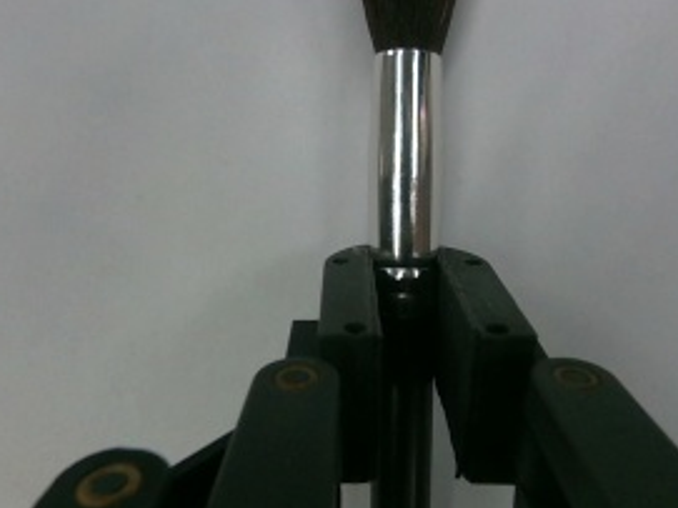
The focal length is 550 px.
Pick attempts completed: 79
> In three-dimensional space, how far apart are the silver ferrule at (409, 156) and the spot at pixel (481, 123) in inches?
1.0 inches
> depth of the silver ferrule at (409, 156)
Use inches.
3.6 inches
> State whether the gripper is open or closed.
The gripper is closed around a brush.
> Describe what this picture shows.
A black gripper holds a brush with dark bristles, a shiny silver ferrule and a black handle against a plain pale grey background.
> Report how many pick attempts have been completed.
79 pick attempts
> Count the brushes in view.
One brush
